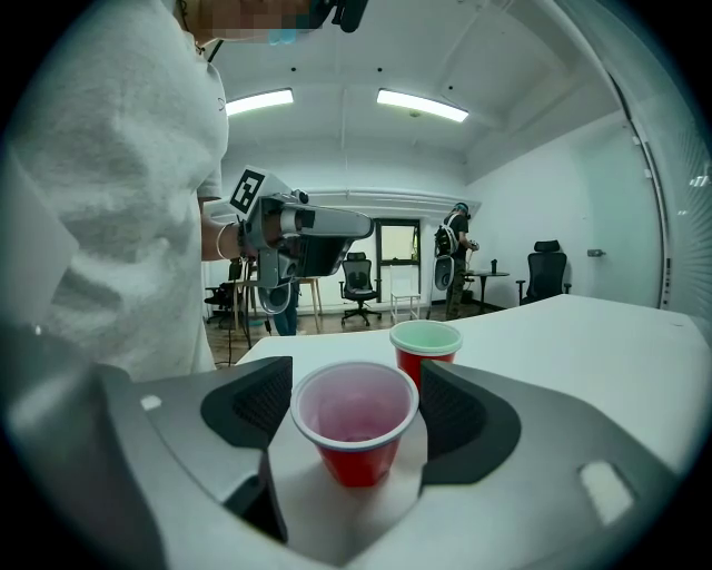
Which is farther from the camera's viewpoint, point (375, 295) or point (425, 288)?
point (425, 288)

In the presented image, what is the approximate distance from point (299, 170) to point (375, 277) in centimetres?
261.0

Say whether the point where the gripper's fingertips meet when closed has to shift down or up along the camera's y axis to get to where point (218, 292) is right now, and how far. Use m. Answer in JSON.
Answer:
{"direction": "down", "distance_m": 0.184}

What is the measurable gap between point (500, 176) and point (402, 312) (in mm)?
3141

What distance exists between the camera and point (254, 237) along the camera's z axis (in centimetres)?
20.4

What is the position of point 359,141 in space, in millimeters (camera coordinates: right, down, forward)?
(56, -2693, 2786)

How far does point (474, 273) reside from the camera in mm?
2224

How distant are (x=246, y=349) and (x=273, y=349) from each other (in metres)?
2.028

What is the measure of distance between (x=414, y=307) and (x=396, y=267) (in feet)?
3.316

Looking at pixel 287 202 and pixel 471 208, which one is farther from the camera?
pixel 471 208

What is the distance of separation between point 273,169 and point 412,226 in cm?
308.3

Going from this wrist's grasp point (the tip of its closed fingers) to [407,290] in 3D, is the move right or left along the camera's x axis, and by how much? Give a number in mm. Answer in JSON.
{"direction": "right", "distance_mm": 904}

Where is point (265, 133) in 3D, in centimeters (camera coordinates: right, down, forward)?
(-168.5, -267.6, 228.7)

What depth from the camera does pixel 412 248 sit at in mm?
3606

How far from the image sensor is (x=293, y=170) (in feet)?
9.021

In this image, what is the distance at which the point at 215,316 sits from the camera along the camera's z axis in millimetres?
2769

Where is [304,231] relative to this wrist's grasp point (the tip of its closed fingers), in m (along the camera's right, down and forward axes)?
(-0.060, -0.113, 0.097)

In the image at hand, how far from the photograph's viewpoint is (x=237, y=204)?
0.648 ft

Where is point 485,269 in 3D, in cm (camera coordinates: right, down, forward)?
(245.3, -16.4, 275.9)

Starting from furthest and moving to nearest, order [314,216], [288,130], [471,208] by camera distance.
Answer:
[471,208]
[288,130]
[314,216]

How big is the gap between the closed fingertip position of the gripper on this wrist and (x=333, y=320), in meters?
2.853

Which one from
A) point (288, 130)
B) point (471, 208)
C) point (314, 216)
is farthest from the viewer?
point (471, 208)

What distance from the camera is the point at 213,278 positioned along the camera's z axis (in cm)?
287.4

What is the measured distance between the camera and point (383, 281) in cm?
354.5

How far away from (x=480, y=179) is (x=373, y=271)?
117.15 inches

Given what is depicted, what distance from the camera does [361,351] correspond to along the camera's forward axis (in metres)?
0.312

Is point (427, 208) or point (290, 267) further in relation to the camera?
point (427, 208)
